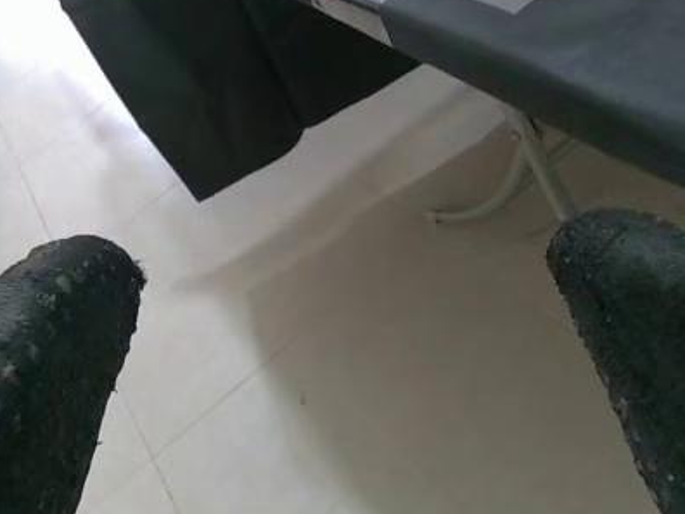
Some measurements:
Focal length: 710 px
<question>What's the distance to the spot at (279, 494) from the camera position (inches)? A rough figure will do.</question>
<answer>35</answer>
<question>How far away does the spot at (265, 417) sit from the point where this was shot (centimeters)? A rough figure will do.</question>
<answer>97</answer>
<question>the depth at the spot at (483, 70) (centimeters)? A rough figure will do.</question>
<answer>20</answer>
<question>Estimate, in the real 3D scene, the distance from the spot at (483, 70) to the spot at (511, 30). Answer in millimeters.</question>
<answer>13</answer>
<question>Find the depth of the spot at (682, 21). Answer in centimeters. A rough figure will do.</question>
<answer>17</answer>
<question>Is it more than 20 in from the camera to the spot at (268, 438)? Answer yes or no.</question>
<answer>yes</answer>
